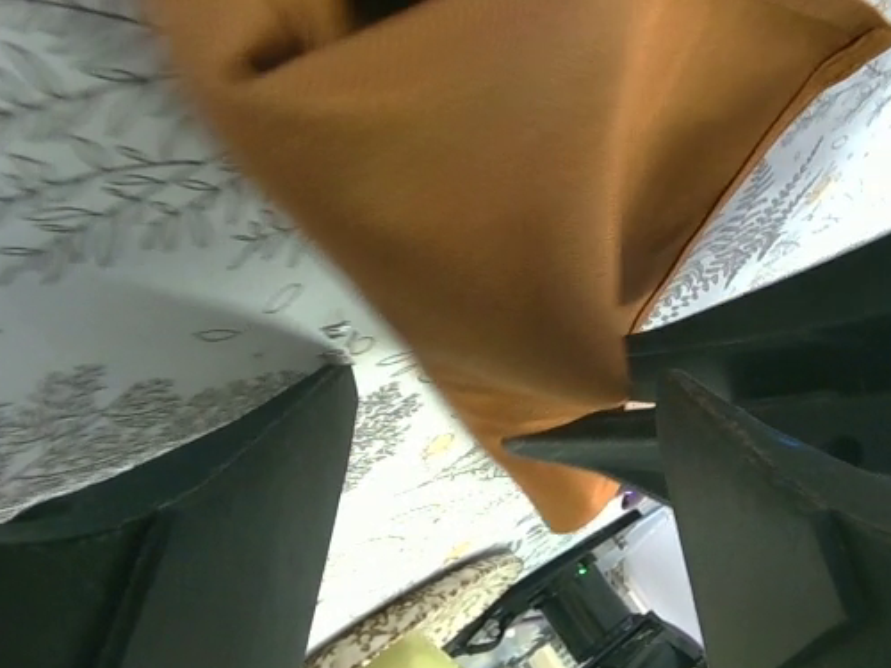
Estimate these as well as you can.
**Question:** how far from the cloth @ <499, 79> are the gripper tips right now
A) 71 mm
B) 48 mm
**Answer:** A

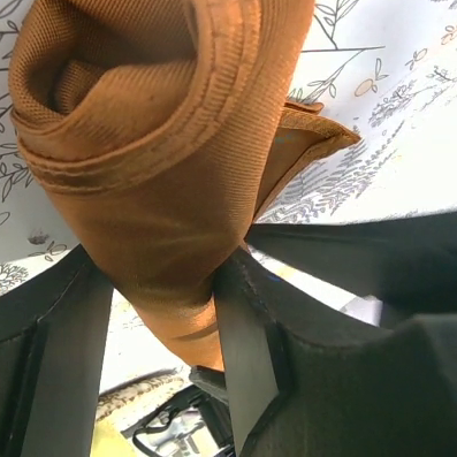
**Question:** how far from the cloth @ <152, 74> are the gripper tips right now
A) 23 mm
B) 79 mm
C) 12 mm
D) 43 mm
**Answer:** B

